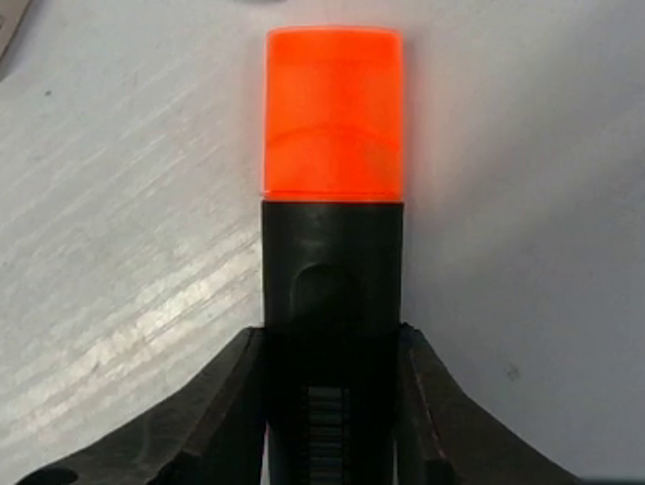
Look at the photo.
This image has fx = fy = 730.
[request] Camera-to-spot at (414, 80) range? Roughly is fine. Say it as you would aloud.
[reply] one hundred forty-six millimetres
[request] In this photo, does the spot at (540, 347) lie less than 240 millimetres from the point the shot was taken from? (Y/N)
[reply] Y
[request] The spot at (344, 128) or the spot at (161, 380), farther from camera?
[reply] the spot at (161, 380)
